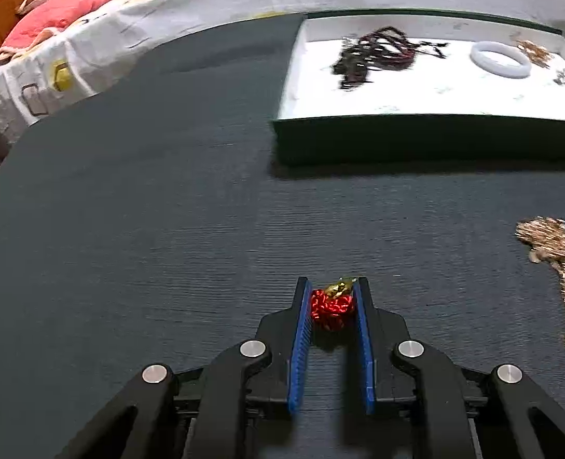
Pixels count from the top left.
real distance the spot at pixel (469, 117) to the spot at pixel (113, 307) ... 22.2 centimetres.
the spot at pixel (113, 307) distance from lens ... 15.9 centimetres.
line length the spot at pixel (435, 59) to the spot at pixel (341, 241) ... 22.1 centimetres.
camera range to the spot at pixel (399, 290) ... 13.5 centimetres.
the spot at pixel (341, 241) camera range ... 15.6 centimetres.
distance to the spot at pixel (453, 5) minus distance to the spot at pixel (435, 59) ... 11.9 centimetres.
